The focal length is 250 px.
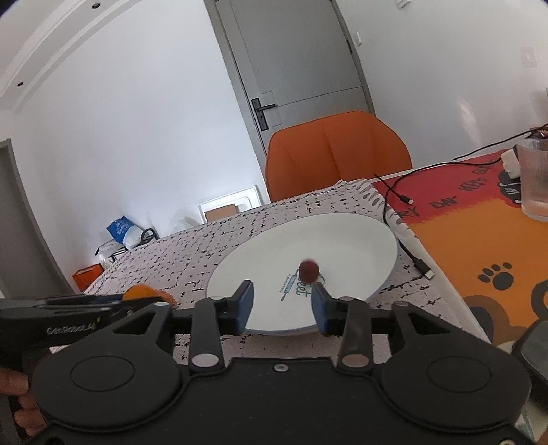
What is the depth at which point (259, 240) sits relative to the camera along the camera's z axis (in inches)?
13.62

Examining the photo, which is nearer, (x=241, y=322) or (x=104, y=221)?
(x=241, y=322)

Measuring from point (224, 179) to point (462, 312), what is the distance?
1782 millimetres

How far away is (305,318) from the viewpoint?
8.88 inches

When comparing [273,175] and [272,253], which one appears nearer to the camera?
[272,253]

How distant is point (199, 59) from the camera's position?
4.783 feet

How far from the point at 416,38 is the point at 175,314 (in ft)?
3.862

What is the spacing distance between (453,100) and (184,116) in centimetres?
165.3

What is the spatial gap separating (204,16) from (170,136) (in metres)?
0.967

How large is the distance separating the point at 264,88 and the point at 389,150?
115.2 cm

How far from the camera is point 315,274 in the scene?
271 mm

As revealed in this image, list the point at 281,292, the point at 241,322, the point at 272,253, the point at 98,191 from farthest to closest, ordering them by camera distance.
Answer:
the point at 98,191, the point at 272,253, the point at 281,292, the point at 241,322

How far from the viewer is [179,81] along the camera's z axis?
1.520 meters

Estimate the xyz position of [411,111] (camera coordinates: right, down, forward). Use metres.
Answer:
(0.649, -0.572, 1.063)

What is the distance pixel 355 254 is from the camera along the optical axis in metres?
0.285

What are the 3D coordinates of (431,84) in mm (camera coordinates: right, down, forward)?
(611, -578, 788)

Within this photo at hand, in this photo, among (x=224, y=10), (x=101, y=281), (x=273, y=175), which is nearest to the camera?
(x=101, y=281)

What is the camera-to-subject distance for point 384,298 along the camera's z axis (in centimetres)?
22.0

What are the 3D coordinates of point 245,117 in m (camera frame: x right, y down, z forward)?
(-0.246, -0.738, 1.625)

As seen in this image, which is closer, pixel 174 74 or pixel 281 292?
pixel 281 292

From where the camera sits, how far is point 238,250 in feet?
1.093

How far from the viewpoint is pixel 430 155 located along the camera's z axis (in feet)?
3.409

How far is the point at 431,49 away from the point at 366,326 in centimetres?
107.1
